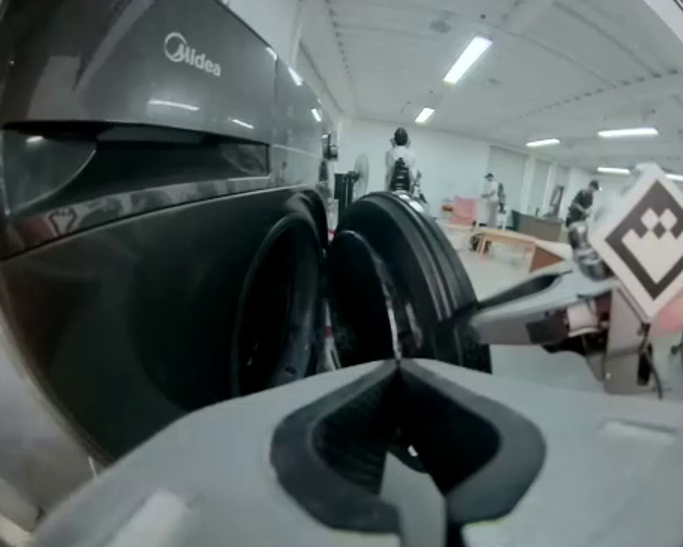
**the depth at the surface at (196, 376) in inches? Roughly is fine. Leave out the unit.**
6

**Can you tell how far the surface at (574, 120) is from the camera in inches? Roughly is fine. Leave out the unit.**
79

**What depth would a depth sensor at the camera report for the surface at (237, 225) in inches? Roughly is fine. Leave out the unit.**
7

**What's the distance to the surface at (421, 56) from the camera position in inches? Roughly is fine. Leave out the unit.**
79

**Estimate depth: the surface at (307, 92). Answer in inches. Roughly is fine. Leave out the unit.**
10

